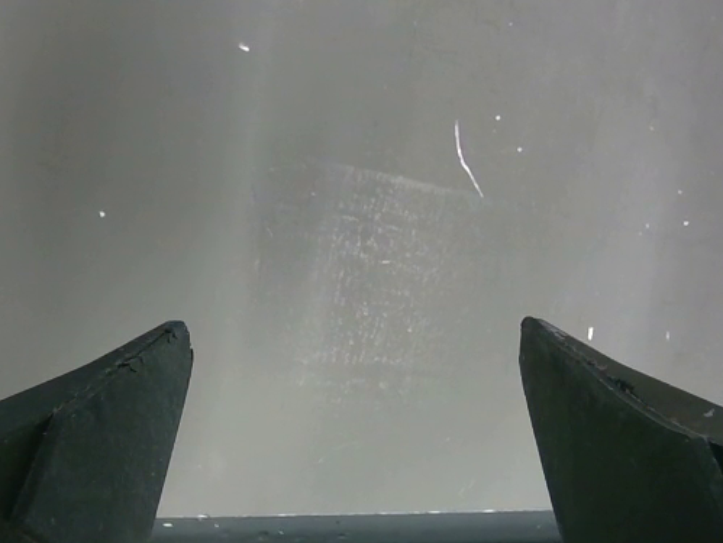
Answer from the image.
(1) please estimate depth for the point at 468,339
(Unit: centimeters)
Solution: 31.3 cm.
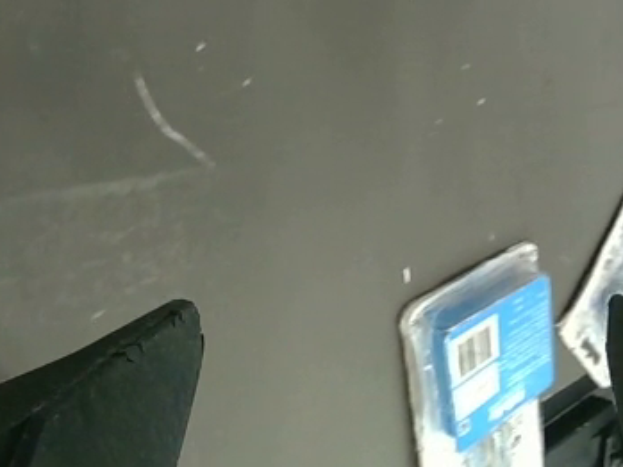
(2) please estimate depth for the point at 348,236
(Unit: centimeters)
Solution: 29.3 cm.
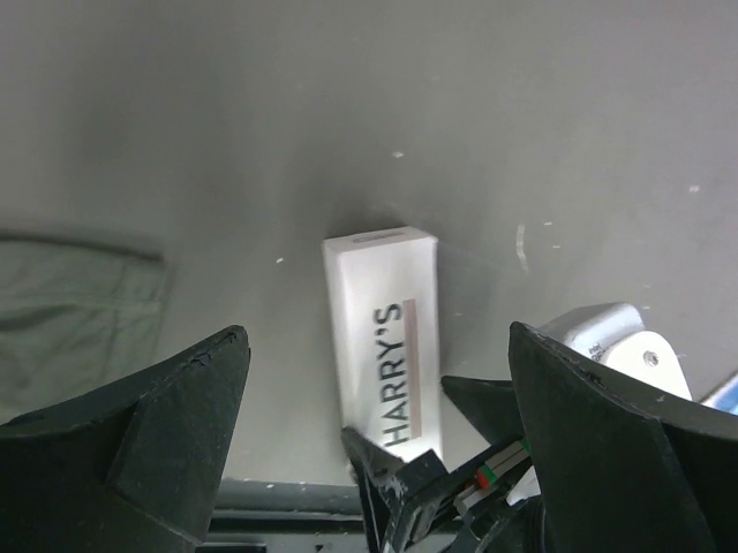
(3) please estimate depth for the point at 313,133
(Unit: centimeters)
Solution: 24.5 cm.
